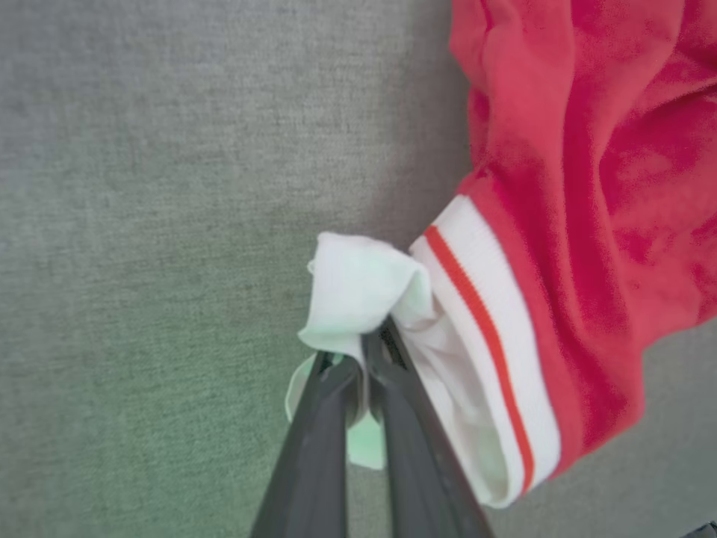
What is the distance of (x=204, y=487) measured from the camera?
0.388ft

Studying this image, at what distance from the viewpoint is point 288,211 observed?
116 mm

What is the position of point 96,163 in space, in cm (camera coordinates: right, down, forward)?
(-7.2, -2.9, 9.9)

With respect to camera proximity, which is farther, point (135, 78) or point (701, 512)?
point (701, 512)

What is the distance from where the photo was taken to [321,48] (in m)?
0.113

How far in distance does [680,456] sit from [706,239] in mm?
104

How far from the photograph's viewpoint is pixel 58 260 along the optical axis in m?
0.099

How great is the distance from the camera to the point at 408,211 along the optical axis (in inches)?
5.10

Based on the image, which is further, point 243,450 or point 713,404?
point 713,404

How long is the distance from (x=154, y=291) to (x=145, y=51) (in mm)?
68

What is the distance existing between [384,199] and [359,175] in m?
0.012

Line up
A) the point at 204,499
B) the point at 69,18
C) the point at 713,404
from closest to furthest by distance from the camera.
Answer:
the point at 69,18
the point at 204,499
the point at 713,404

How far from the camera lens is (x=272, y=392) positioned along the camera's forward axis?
0.398 ft

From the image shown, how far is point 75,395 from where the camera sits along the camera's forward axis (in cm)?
10.4

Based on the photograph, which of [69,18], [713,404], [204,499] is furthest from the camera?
[713,404]

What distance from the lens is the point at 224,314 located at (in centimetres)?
11.4

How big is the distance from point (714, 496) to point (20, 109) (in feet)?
1.072

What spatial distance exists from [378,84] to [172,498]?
0.149 metres

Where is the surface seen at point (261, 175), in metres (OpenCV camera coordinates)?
(-0.030, -0.029, 0.112)

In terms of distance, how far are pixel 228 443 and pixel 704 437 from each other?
0.218m

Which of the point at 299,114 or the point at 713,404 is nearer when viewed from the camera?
the point at 299,114

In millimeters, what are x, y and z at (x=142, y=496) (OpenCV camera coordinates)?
(-67, 70, 112)

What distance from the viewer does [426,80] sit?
0.125m
